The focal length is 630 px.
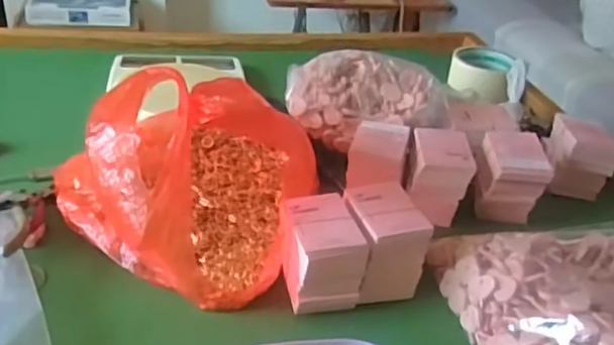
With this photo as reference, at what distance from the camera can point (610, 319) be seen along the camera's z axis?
17.21 inches

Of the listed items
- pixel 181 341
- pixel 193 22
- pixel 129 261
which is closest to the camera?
pixel 181 341

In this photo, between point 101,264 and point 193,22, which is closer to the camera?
point 101,264

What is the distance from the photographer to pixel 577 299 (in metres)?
0.45

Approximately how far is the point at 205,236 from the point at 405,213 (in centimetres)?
16.9

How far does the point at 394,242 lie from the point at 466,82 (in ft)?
1.29

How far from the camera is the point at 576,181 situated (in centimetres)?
61.9

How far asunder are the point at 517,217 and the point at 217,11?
68.93 inches

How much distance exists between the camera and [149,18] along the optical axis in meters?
1.93

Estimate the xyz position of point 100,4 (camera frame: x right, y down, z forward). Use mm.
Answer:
(-578, -470, 1768)

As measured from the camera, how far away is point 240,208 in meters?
0.57

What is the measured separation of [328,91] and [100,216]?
0.25m

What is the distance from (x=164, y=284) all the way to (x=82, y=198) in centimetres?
11.9

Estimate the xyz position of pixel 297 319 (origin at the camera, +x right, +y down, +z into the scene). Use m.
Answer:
(-0.007, 0.112, 0.480)

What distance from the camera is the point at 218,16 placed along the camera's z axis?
2.16 meters

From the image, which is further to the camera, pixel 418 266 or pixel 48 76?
pixel 48 76

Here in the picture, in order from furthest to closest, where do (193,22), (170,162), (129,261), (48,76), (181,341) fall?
(193,22) > (48,76) > (129,261) > (181,341) > (170,162)

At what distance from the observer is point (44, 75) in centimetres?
87.4

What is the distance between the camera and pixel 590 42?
4.673 feet

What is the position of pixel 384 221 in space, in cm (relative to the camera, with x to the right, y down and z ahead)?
(5.8, 3.7, 47.4)

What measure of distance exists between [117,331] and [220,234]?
0.13 m

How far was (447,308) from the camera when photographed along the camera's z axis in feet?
1.59

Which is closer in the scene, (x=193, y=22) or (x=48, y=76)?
(x=48, y=76)
